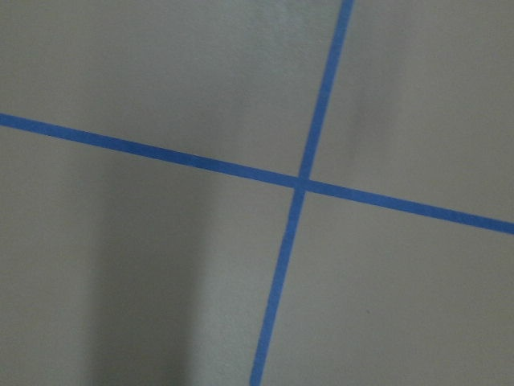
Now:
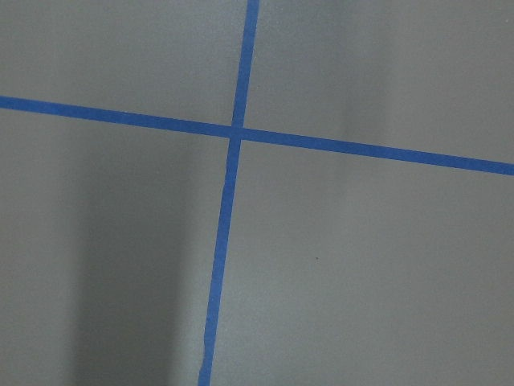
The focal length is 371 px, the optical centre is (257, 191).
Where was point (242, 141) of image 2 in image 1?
[307, 192]
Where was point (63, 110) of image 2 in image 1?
[135, 147]
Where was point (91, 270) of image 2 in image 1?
[148, 304]
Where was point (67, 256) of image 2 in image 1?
[127, 288]
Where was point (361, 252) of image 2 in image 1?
[412, 309]
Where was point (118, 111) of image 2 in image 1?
[189, 152]
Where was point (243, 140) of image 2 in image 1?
[308, 191]
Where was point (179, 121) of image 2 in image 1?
[248, 167]
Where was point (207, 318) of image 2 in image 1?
[256, 360]
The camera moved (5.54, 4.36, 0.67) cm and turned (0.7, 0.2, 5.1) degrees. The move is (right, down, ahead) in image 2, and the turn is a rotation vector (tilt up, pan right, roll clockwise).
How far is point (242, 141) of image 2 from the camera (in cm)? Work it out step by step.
Same point in image 1: (307, 192)
Lens distortion: small
With the camera's turn undone = (307, 192) rotated by (-0.7, -0.2, -5.1) degrees = (306, 192)
Shift in x = 306 − 242 = 64 px
Pixels from centre = 306 − 257 = 49 px
Depth = (focal length × move right − pixels from centre × move ahead) ÷ shift = (371 × 5.54 − 49 × 0.67) ÷ 64 = (2055.34 − 32.83) ÷ 64 = 2022.51 ÷ 64 = 31.6 cm
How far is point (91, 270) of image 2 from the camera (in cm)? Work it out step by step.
Same point in image 1: (148, 304)
Lens distortion: small
With the camera's turn undone = (148, 304) rotated by (-0.7, -0.2, -5.1) degrees = (157, 318)
Shift in x = 157 − 91 = 66 px
Pixels from centre = 157 − 257 = -100 px
Depth = (focal length × move right − pixels from centre × move ahead) ÷ shift = (371 × 5.54 − (-100) × 0.67) ÷ 66 = (2055.34 − (-67)) ÷ 66 = 2122.34 ÷ 66 = 32.2 cm
